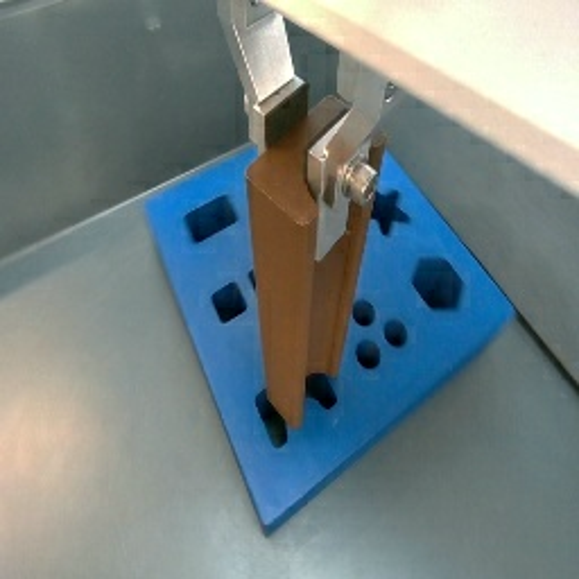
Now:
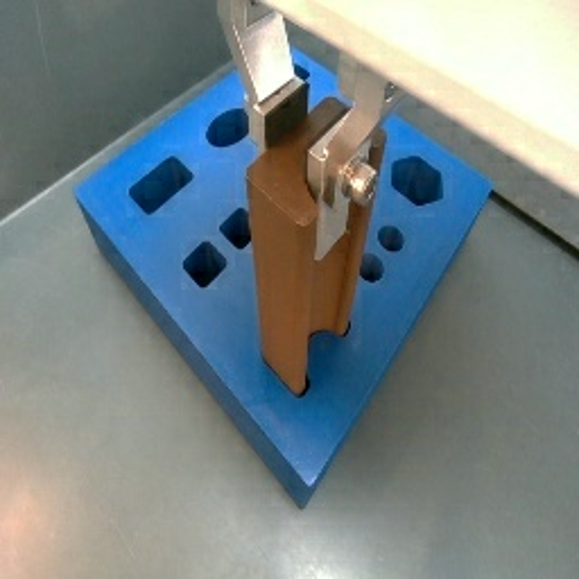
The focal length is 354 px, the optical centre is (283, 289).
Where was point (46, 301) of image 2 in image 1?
[106, 302]
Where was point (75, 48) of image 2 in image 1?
[170, 90]
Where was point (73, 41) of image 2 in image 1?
[169, 84]
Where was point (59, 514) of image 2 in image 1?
[78, 491]
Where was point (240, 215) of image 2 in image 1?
hidden
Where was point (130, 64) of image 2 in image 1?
[214, 107]
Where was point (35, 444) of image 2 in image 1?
[73, 423]
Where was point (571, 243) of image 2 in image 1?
out of view
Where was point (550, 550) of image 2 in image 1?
out of view
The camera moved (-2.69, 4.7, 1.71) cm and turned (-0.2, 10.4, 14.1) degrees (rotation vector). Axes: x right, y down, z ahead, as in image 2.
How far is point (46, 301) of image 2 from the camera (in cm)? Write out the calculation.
Same point in image 1: (106, 302)
Lens distortion: small
Without the rotation = (106, 302) rotated by (0.2, -10.4, -14.1) degrees = (27, 358)
Disparity in y = 358 - 301 = 57 px
Pixels from centre = 358 - 289 = 69 px
Depth = (focal length * move down - pixels from centre * move ahead) / disparity = (354 * 4.7 - 69 * 1.71) / 57 = (1663.8 - 117.99) / 57 = 1545.81 / 57 = 27.1 cm
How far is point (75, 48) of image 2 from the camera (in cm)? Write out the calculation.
Same point in image 1: (170, 90)
Lens distortion: small, but non-square pixels can throw off triangulation
Depth ≈ 31.0 cm
